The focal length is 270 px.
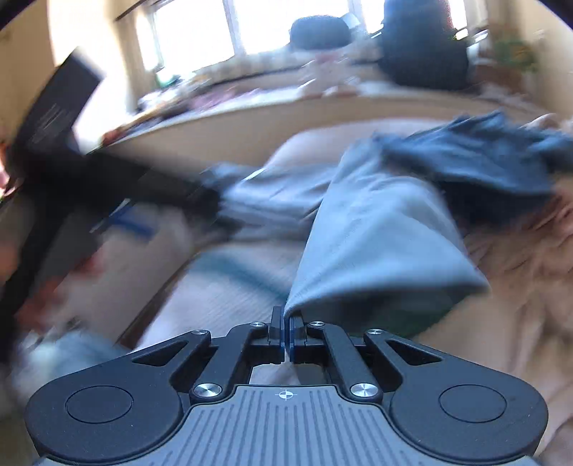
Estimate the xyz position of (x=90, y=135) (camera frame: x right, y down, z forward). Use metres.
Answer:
(-1.175, -0.668, 1.165)

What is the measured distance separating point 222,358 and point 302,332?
3.8 cm

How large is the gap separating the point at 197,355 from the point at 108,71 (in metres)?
1.958

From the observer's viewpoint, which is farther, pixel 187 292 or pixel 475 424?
pixel 187 292

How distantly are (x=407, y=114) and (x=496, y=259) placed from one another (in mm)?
598

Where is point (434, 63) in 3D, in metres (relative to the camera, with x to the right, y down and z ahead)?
(0.529, -0.662, 0.683)

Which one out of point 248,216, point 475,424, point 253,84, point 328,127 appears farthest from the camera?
point 253,84

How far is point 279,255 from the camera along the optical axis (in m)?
0.346

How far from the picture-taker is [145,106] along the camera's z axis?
1.183m

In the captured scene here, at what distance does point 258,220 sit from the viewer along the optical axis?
37.5cm

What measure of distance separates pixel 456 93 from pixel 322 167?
0.677 meters

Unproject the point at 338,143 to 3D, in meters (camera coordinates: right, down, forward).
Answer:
(0.103, -0.213, 0.512)

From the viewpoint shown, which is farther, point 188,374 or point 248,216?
point 248,216

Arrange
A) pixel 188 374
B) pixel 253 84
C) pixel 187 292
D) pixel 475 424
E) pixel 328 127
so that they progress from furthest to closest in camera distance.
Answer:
pixel 253 84
pixel 328 127
pixel 187 292
pixel 188 374
pixel 475 424

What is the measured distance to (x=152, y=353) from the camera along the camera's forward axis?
2.75 inches

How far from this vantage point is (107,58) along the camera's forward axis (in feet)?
3.632

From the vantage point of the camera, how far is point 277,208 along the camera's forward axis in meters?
0.368

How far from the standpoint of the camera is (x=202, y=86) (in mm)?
1189

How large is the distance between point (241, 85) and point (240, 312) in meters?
1.300

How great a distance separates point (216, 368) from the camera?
0.064 m

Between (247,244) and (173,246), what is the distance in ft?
1.247

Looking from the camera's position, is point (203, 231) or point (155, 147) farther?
point (155, 147)

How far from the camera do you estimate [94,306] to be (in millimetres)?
461
